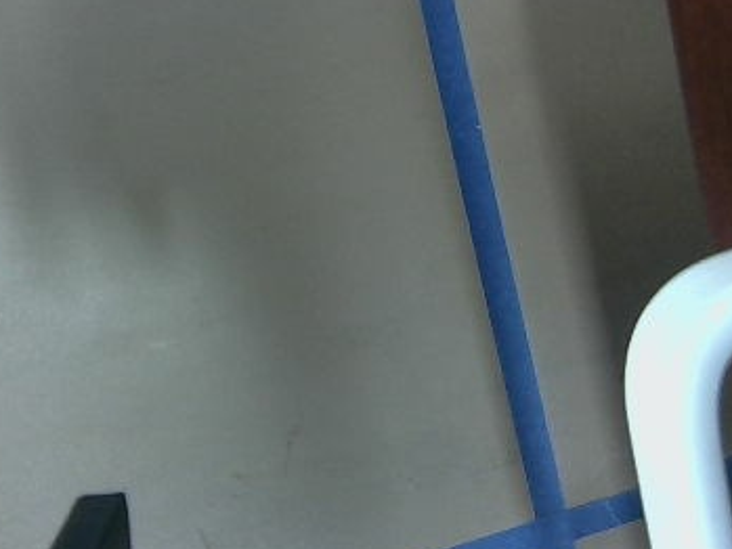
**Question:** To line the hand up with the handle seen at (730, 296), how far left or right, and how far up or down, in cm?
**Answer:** Centering the claw on the handle seen at (730, 296) means moving it 4.4 cm right and 4.0 cm up.

